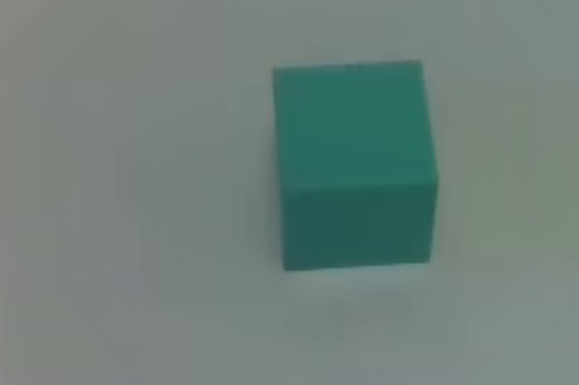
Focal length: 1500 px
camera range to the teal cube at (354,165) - 381 mm
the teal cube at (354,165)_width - 40 mm
